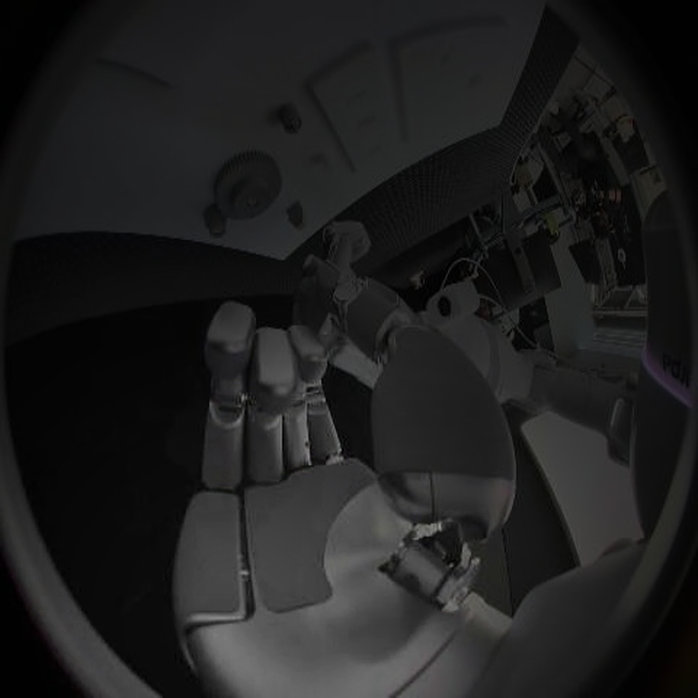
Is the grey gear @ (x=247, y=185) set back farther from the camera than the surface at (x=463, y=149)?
no
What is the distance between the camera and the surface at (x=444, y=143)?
18.3 centimetres
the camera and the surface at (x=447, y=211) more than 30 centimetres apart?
yes
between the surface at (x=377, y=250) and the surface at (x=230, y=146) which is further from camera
the surface at (x=377, y=250)
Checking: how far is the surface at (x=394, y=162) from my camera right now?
19.8 centimetres
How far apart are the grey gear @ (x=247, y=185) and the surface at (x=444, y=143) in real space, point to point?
24.3 centimetres
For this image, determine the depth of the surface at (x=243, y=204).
13.9 centimetres
